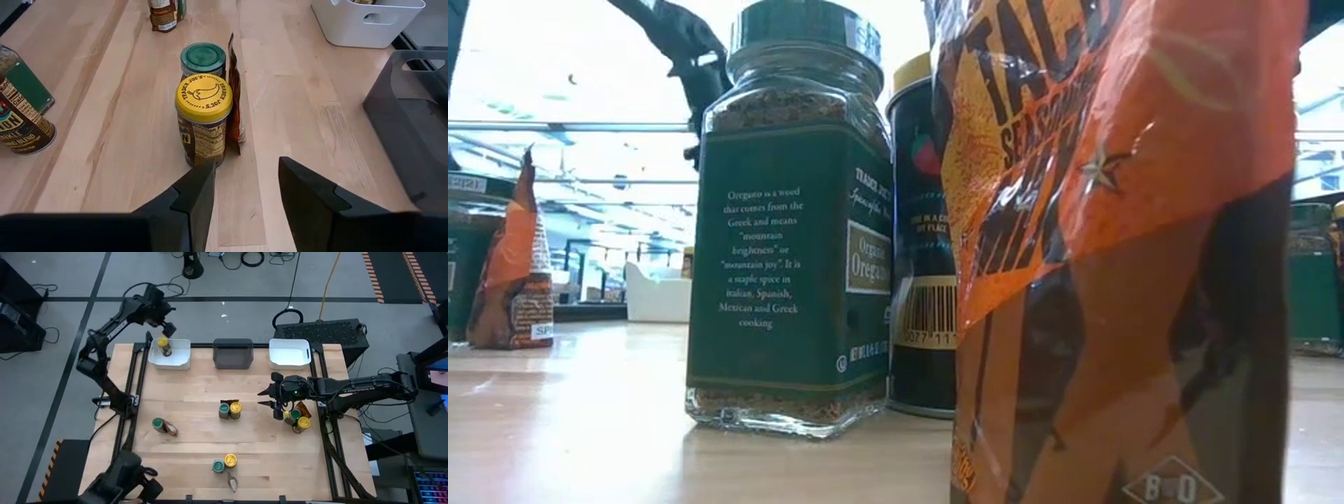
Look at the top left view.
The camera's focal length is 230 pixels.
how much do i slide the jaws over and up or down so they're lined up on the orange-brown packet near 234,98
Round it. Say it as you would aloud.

Zero centimetres left, one centimetre up

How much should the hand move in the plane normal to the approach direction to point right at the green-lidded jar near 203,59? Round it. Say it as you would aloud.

Three centimetres left, four centimetres up

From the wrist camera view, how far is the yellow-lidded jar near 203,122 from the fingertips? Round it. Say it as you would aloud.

Eight centimetres

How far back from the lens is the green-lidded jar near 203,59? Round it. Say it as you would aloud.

Twenty-two centimetres

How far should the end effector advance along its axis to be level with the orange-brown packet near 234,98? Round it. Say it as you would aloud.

Ten centimetres

